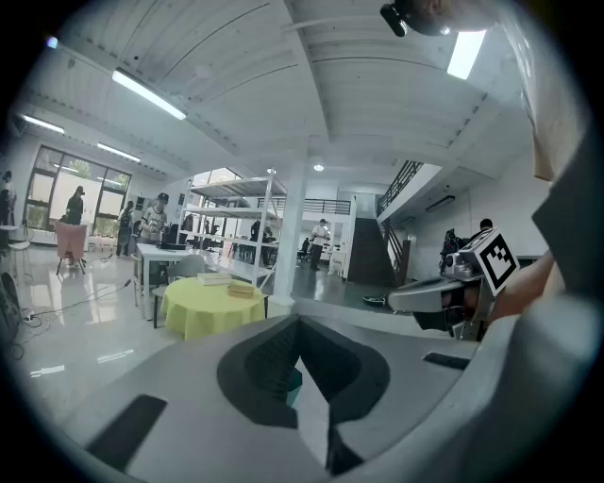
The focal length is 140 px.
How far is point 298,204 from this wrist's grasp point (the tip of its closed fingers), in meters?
2.008

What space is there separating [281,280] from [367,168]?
7198 mm

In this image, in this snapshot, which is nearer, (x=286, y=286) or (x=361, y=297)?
(x=286, y=286)

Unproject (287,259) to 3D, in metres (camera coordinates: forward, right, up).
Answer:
(2.011, -0.210, -0.281)

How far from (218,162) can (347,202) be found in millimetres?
6464

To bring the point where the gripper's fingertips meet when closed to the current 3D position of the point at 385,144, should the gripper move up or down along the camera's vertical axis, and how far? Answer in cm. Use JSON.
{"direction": "up", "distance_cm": 150.7}

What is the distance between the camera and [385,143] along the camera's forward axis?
1.729 m

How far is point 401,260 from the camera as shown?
3248 mm

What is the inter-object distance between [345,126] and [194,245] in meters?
4.604

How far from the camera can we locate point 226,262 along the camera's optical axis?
211.8 centimetres

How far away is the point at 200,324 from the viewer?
51.1 cm

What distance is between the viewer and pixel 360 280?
357.6 centimetres

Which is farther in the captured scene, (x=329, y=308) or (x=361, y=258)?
(x=361, y=258)

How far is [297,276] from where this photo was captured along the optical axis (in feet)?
11.484

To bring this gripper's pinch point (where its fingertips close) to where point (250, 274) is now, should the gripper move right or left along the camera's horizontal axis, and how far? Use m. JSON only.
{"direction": "left", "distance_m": 0.683}

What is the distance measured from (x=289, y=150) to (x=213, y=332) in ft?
8.490

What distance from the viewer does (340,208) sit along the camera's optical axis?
298.30 inches

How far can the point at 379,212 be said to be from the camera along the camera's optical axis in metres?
6.779

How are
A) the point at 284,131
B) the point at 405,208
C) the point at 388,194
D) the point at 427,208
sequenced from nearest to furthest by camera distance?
the point at 284,131 → the point at 427,208 → the point at 405,208 → the point at 388,194

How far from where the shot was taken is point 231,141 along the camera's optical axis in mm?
2335

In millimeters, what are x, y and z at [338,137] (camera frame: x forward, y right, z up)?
(1927, 575, 1639)

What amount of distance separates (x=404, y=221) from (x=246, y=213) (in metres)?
5.877

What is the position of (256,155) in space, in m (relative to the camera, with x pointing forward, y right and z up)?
(2.415, -0.877, 1.636)

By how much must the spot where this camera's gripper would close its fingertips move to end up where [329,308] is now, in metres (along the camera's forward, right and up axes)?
(1.835, 0.399, -0.941)

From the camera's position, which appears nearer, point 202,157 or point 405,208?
point 202,157

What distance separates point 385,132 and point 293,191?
168.8cm

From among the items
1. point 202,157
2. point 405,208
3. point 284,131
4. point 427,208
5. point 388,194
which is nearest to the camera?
point 284,131
